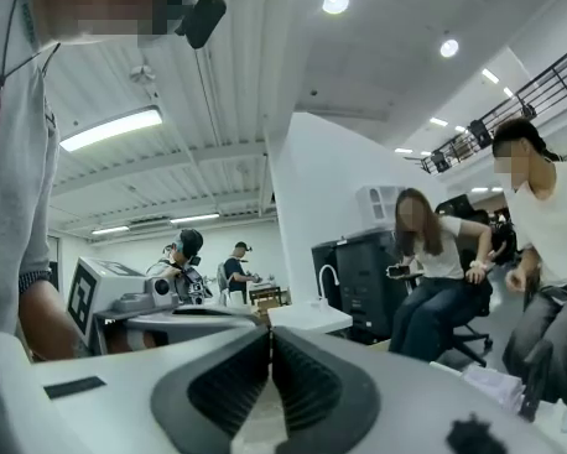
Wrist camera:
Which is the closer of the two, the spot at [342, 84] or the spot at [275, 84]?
The spot at [275, 84].
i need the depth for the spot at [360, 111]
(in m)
Around 5.57 metres.
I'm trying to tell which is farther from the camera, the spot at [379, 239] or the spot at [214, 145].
The spot at [214, 145].
